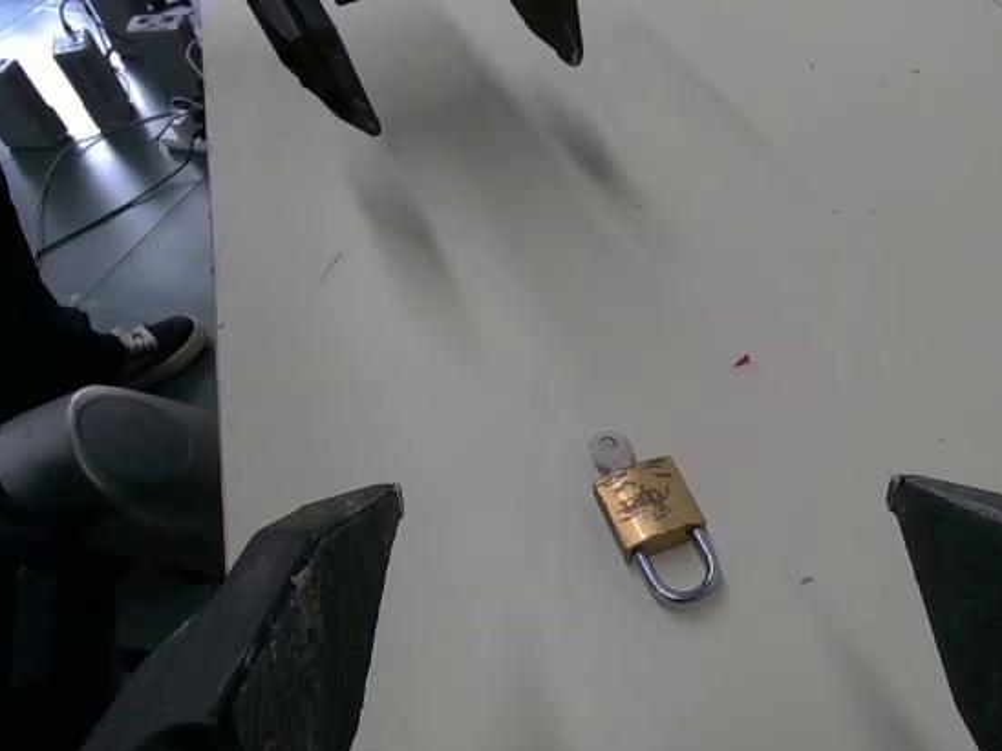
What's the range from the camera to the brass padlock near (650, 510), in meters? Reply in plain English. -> The brass padlock near (650, 510) sits 0.195m from the camera.
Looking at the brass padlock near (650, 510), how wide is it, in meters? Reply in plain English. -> The brass padlock near (650, 510) is roughly 0.024m across.
